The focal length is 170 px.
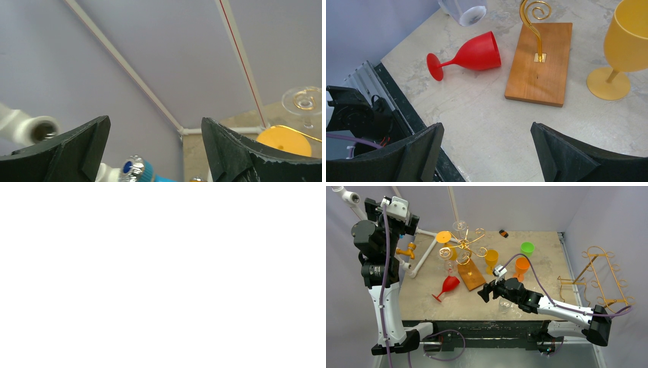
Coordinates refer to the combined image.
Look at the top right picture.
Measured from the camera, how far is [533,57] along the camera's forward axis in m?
0.379

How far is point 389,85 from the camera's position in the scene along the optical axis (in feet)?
1.652

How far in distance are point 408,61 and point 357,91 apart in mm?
201

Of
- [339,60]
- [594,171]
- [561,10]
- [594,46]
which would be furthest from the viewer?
[339,60]

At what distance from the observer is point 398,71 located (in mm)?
515

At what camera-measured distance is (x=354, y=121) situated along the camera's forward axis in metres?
0.317

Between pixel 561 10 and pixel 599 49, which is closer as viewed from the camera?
pixel 599 49

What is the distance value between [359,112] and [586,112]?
1.448 ft

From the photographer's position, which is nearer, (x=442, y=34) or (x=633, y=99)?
(x=633, y=99)

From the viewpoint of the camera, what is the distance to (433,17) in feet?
1.927

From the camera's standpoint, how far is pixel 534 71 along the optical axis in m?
0.363

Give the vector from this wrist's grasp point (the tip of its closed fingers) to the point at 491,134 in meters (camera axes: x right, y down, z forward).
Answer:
(0.005, 0.061, 0.201)

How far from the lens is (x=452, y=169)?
0.340 metres

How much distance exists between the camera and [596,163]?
0.202ft

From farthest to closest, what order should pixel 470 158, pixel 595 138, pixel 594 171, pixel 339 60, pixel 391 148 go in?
pixel 339 60, pixel 470 158, pixel 595 138, pixel 391 148, pixel 594 171

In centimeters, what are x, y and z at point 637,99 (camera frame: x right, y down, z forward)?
(27.4, 1.1, 30.2)

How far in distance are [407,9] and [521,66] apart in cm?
45.7

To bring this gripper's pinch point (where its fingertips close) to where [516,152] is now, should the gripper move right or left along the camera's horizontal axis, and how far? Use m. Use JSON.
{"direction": "right", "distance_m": 0.054}

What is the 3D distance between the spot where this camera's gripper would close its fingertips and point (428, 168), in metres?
0.059

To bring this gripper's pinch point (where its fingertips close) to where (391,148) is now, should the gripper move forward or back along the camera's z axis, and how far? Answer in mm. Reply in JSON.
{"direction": "back", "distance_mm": 62}

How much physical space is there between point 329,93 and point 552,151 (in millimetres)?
388

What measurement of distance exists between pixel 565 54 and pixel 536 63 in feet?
0.215

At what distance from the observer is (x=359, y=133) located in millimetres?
341

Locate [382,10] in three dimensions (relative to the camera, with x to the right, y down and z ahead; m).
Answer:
(-0.340, -0.262, 0.514)

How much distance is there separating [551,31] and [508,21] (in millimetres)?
141

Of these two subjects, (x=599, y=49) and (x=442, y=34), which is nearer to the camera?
(x=599, y=49)

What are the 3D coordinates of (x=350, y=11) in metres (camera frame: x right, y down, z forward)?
(-0.400, -0.235, 0.469)
